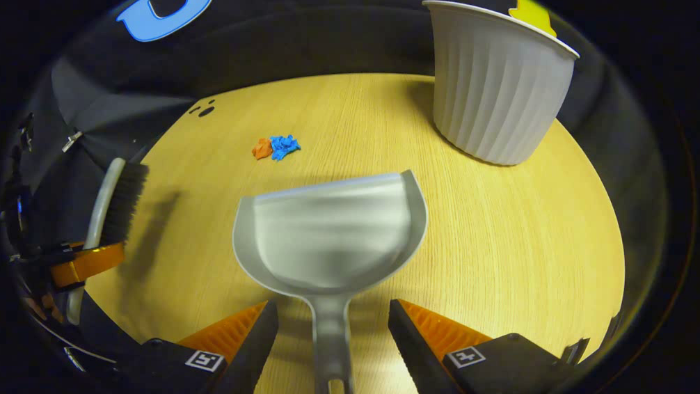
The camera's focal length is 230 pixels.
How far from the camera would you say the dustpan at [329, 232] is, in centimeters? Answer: It's roughly 22.2 cm from the lens.
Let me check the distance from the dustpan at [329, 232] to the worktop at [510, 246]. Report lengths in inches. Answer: approx 8.0 in
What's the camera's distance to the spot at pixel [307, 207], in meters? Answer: Maybe 0.239 m.
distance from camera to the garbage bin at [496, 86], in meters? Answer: The garbage bin at [496, 86] sits about 0.172 m away.
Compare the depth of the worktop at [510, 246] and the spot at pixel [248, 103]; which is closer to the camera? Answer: The nearer one is the worktop at [510, 246].
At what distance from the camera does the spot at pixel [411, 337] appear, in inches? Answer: It's 3.6 in away.
